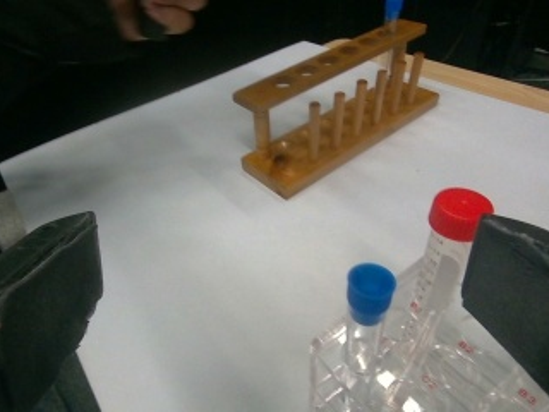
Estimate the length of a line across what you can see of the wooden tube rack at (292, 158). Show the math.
Actual span ~ 10.2 cm
Edges: (316, 56), (359, 152)
Apparent span = sqrt((359 - 316)**2 + (152 - 56)**2) = 105 px
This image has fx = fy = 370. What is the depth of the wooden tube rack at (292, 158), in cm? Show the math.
Distance from the camera = focal length * actual span / apparent span = 370 * 10.2 / 105 = 35.9 cm
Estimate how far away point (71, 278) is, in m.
0.074
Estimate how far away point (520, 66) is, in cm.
159.2
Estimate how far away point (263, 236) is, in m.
0.313
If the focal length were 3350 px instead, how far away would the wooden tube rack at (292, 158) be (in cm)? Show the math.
Distance from the camera = focal length * actual span / apparent span = 3350 * 10.2 / 105 = 325.4 cm
